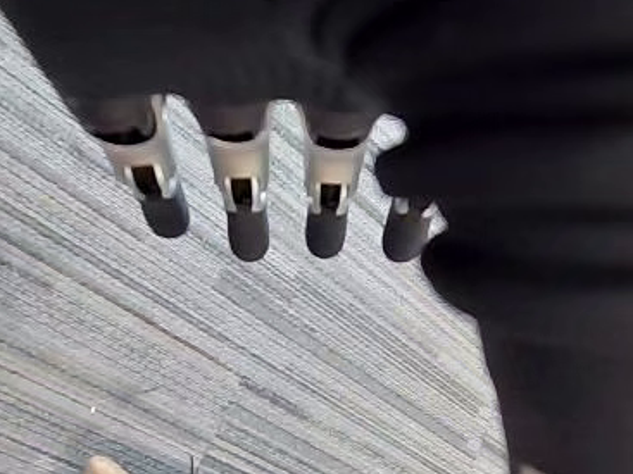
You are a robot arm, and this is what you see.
Estimate depth: the spot at pixel <59, 285>. (in cm)
~54.8 cm
depth of the spot at pixel <587, 54>
(in cm)
~5.1 cm
Estimate depth: the spot at pixel <225, 342>. (in cm)
~63.9 cm
Between the spot at pixel <375, 385> and the spot at pixel <399, 212>, which is further from where the shot was taken?
The spot at pixel <375, 385>
